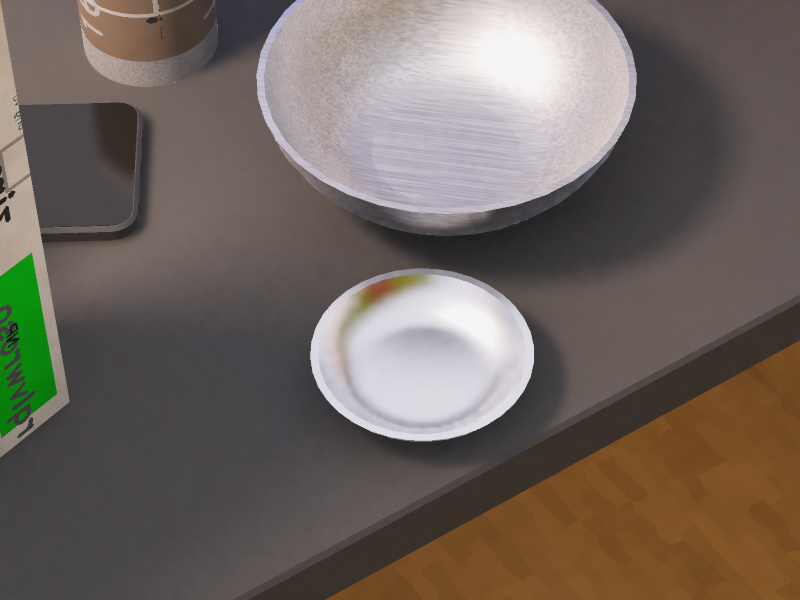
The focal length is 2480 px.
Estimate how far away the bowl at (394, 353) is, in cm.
93.8
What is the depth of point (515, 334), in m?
0.954
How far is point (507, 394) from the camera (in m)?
0.937
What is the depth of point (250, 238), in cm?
100.6
